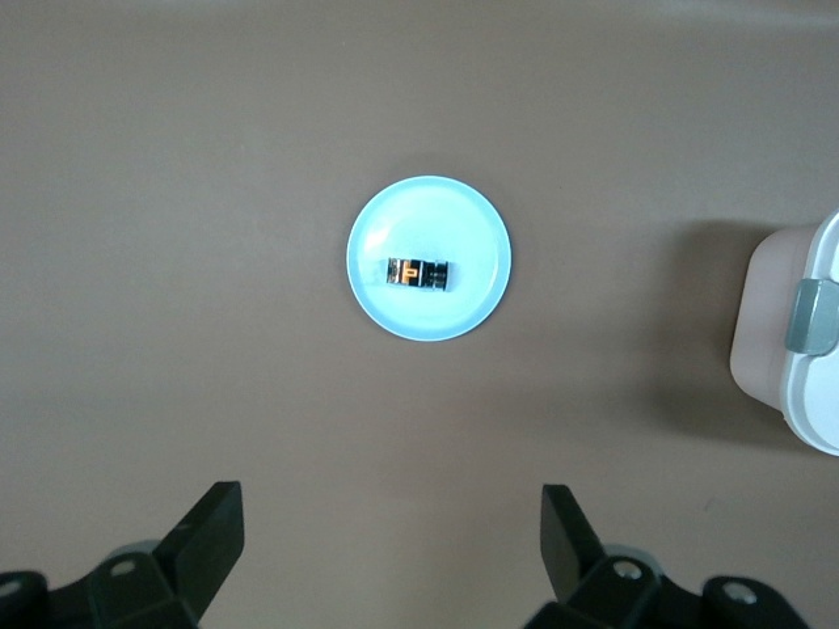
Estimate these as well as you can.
the switch @ (417, 274) in-plane gripper correction	3 millimetres to the right and 77 millimetres up
distance camera to the switch @ (417, 274)	561 millimetres
